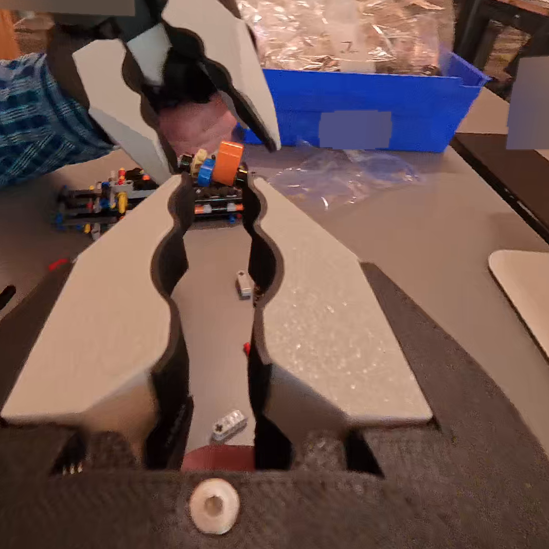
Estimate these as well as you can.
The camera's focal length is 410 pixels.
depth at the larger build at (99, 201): 37.2 cm
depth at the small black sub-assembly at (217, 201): 38.7 cm
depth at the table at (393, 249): 40.7 cm
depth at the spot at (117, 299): 8.1 cm
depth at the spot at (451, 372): 7.8 cm
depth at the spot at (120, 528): 5.0 cm
